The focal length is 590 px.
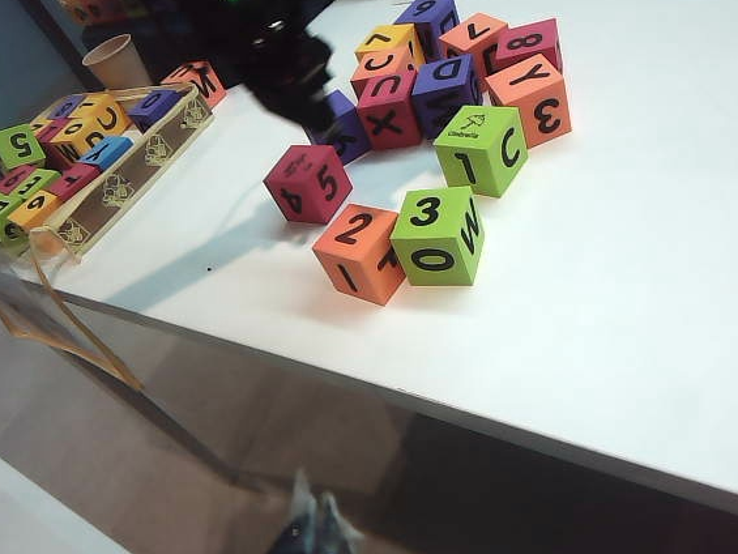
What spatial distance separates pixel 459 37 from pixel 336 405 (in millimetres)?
941

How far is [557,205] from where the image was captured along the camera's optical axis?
449 millimetres

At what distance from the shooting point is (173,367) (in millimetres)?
1625

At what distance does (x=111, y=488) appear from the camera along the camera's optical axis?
1.419 m

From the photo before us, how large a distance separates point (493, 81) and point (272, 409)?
1.071 meters

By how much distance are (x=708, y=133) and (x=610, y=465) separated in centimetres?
26.9

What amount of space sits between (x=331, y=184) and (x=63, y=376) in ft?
5.115

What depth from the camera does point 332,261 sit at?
0.440m

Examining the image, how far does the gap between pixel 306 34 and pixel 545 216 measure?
0.214 metres

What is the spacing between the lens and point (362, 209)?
450 mm

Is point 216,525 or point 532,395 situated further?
point 216,525

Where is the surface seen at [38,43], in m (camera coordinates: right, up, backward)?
(-1.496, 1.056, -2.715)

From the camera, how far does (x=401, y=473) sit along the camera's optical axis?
118.0 centimetres

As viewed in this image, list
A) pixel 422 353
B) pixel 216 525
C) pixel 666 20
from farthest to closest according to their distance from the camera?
pixel 216 525 → pixel 666 20 → pixel 422 353

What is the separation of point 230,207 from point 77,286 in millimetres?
181

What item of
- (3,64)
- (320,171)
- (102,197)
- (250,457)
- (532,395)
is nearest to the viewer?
(532,395)

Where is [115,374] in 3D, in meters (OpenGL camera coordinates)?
(-0.325, -0.125, -0.766)

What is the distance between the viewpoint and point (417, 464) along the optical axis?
3.875ft

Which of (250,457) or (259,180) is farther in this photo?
(250,457)

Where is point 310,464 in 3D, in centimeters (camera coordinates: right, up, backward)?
(-12.5, -40.0, -126.7)

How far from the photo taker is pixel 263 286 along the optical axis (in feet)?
1.687

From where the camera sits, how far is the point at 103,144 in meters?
0.725

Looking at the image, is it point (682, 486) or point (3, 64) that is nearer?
point (682, 486)
